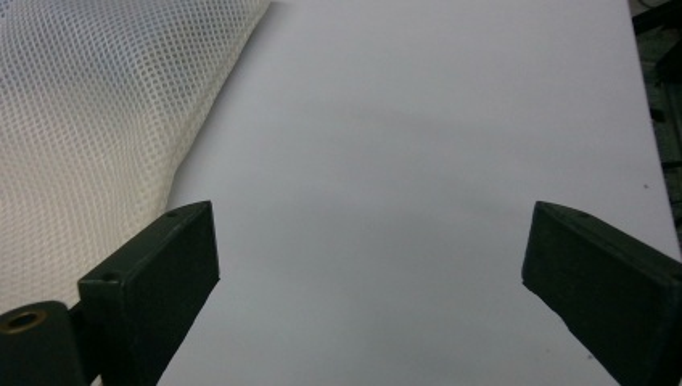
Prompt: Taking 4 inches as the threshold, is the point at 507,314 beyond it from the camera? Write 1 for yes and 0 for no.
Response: 1

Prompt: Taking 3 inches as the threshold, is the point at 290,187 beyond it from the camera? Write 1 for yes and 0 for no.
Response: 1

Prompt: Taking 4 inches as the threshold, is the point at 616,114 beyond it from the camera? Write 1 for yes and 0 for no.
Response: 1

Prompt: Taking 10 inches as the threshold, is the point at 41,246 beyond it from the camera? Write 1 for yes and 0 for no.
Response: 0

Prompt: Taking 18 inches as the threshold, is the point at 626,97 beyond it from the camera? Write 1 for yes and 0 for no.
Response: 0

